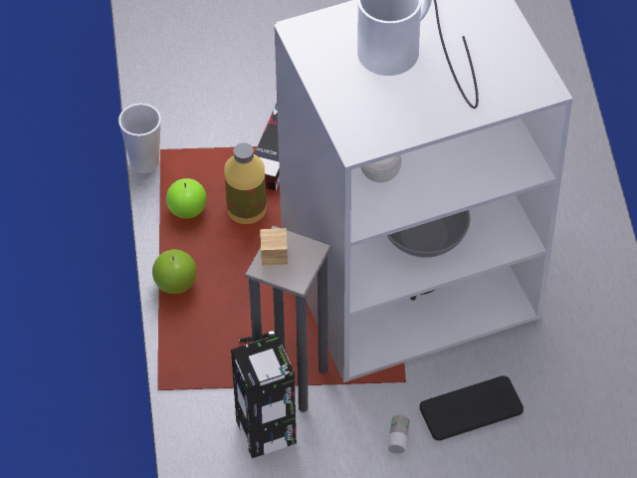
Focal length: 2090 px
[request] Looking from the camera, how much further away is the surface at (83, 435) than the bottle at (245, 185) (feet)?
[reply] Around 2.0 feet deeper.
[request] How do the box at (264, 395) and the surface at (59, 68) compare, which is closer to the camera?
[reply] The box at (264, 395) is closer.
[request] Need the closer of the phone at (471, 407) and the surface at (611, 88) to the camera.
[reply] The phone at (471, 407) is nearer.
